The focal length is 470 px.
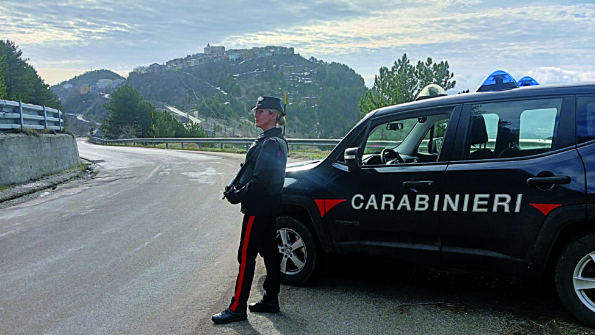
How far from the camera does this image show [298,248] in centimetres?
490

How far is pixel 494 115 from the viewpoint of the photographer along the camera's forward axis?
409cm

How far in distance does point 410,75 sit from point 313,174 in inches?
1253

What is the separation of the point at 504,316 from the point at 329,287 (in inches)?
66.1

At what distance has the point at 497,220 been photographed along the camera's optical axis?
3.81m

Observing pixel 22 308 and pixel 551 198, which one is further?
pixel 22 308

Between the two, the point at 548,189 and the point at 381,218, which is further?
the point at 381,218

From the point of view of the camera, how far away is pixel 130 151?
108ft

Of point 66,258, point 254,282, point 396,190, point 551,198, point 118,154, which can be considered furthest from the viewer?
point 118,154

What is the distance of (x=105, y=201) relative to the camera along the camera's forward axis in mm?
10976

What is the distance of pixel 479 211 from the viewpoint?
3.87 meters

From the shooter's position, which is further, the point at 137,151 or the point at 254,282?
the point at 137,151

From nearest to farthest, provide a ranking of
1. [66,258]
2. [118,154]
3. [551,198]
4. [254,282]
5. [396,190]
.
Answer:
[551,198] → [396,190] → [254,282] → [66,258] → [118,154]

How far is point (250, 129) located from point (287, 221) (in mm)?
71573

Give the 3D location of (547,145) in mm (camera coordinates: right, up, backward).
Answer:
(1986, 175, -3777)

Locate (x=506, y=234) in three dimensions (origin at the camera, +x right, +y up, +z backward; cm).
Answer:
(167, -53, -379)

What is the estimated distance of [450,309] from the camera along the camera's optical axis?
4199 millimetres

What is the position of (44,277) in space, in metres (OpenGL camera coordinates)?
(-2.86, -1.25, -5.36)

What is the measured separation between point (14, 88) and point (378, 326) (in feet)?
248

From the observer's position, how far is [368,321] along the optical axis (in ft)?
13.2

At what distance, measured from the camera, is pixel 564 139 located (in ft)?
12.1

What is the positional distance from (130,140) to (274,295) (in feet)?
155

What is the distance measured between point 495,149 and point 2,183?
41.9 feet
